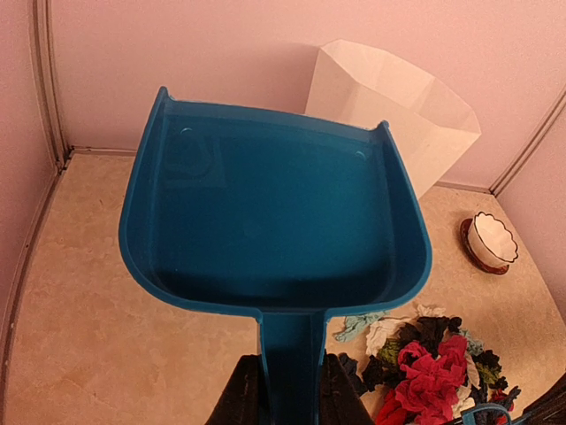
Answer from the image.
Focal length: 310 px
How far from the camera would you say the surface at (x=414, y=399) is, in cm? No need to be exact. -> Around 33 centimetres.
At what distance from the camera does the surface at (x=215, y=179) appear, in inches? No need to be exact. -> Around 5 inches.
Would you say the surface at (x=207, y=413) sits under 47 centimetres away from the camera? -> Yes.
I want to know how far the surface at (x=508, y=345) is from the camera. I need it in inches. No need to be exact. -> Around 18 inches.
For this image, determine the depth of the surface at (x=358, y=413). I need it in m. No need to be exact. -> Around 0.06 metres.
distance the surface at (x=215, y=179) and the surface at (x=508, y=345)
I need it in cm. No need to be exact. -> Around 63 centimetres.
